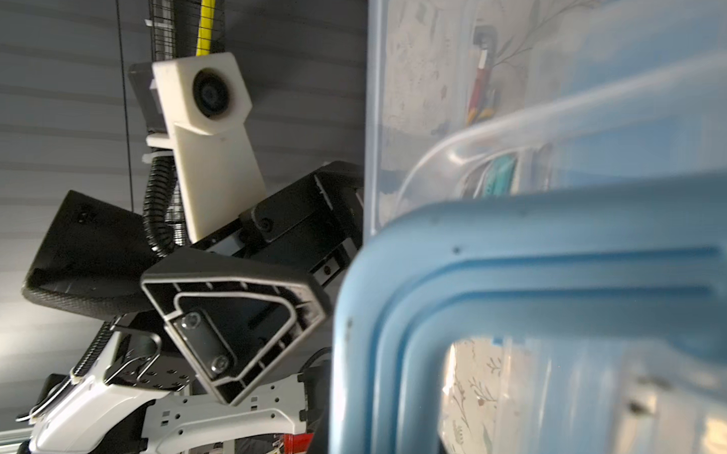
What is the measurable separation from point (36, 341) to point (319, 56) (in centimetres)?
74.0

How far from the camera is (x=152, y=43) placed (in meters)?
0.578

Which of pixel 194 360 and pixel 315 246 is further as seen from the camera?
pixel 315 246

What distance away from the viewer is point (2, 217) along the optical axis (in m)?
0.607

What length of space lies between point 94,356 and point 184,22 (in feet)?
1.659

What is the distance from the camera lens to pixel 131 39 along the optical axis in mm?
582

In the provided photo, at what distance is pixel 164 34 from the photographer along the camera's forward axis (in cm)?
57.7

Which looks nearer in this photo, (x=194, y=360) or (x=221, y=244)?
(x=194, y=360)

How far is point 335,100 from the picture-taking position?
69.1cm

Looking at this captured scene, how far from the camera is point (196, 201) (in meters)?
0.177

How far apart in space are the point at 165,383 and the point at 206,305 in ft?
0.628

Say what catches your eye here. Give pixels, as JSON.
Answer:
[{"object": "blue handle", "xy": [566, 260]}]

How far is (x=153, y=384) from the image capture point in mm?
281

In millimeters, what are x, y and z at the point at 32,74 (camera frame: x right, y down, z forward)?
(-525, -228, 566)

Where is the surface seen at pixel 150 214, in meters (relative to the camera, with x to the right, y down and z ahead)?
(-0.116, -0.006, 0.192)

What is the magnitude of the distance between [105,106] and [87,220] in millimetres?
521

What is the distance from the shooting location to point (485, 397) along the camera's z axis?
31.9 centimetres

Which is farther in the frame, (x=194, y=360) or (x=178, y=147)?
(x=178, y=147)
